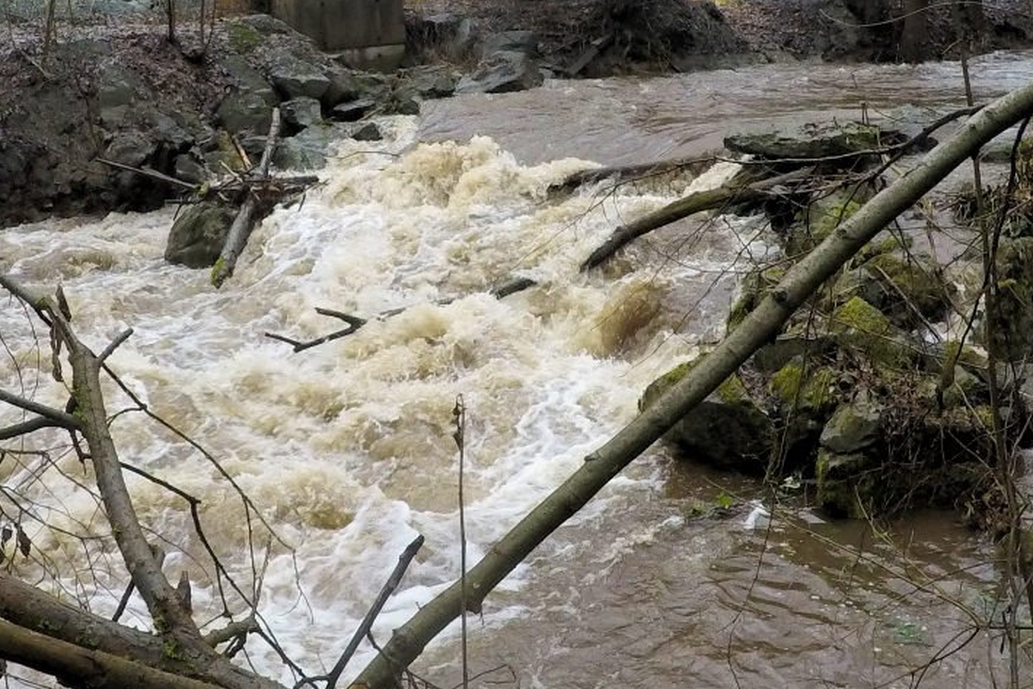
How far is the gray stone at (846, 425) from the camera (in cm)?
681.6
